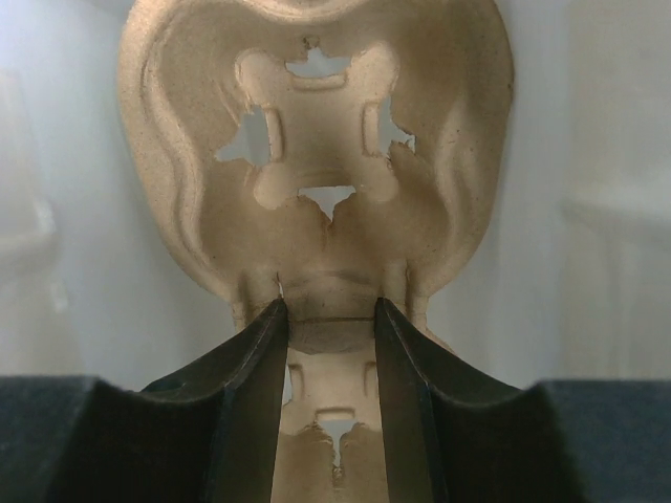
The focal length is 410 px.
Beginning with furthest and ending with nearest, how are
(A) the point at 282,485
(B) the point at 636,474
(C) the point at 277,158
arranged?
(A) the point at 282,485 > (C) the point at 277,158 > (B) the point at 636,474

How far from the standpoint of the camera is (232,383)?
0.247 ft

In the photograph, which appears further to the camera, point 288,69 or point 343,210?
point 343,210

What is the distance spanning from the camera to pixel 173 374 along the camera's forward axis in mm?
80

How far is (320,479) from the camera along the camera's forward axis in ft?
0.546

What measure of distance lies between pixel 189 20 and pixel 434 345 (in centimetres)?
10.3

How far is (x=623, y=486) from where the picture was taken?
0.029 meters

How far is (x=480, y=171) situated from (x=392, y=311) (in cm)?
5.1

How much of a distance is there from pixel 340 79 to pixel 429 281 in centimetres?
7.2

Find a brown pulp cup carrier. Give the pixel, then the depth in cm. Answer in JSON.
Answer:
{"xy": [315, 136], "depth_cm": 13.4}

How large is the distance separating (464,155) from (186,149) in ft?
0.276

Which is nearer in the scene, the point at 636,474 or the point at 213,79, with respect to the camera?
the point at 636,474

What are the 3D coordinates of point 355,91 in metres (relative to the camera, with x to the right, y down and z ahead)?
(0.006, -0.050, 0.126)

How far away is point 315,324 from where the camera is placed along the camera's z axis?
6.01 inches

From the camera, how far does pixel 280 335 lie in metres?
0.128

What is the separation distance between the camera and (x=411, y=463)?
8.4cm

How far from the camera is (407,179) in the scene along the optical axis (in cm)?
13.9

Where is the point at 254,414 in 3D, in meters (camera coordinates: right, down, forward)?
(-0.018, 0.035, 0.091)
